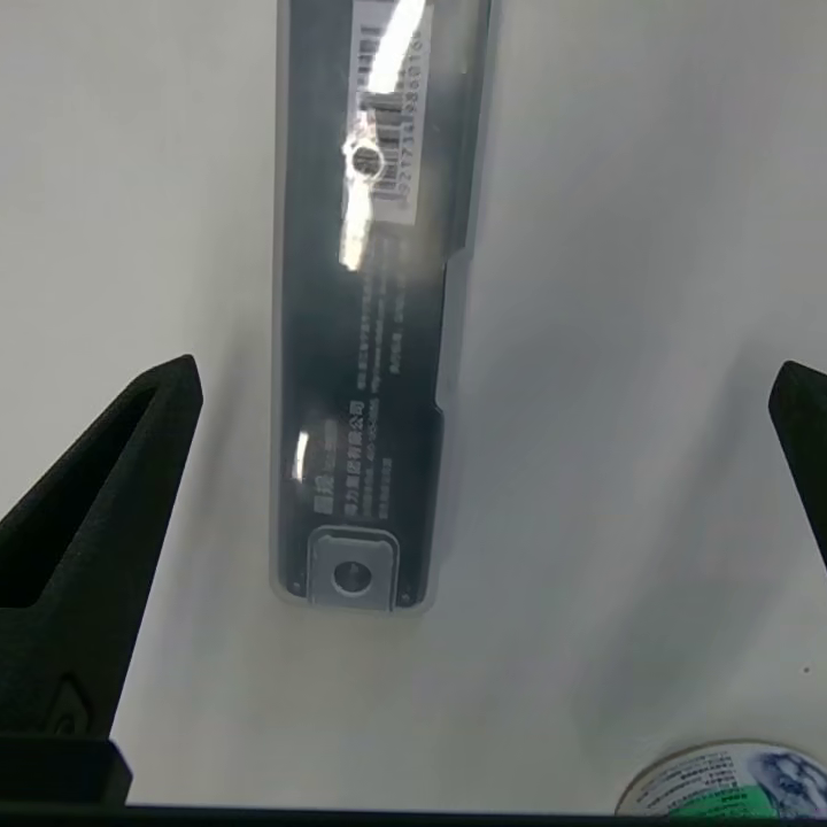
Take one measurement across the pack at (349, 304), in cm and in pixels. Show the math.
Real span ~ 3.5 cm
Endpoints: (273, 303), (461, 306)
Apparent span = sqrt((461 - 273)**2 + (306 - 303)**2) = 188 px
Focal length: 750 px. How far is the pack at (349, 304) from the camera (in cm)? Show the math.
Distance = focal length * real span / apparent span = 750 * 3.5 / 188 = 14.0 cm
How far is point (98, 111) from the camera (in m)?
0.150
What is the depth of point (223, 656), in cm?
19.1
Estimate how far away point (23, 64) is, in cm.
14.9
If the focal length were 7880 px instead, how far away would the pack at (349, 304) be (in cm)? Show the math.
Distance = focal length * real span / apparent span = 7880 * 3.5 / 188 = 146.7 cm
